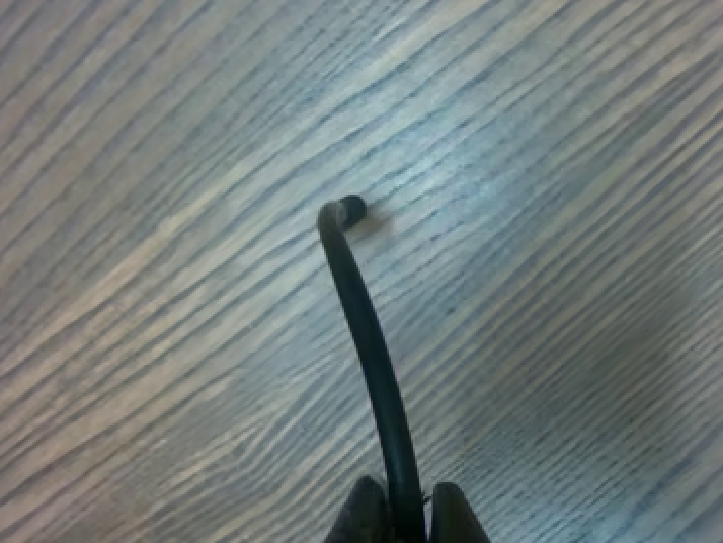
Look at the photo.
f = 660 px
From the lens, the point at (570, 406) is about 7.9 inches away.
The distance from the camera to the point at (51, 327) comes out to 9.1 inches.
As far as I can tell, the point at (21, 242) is 9.1 inches from the camera.
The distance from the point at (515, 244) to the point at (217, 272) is 3.8 inches.
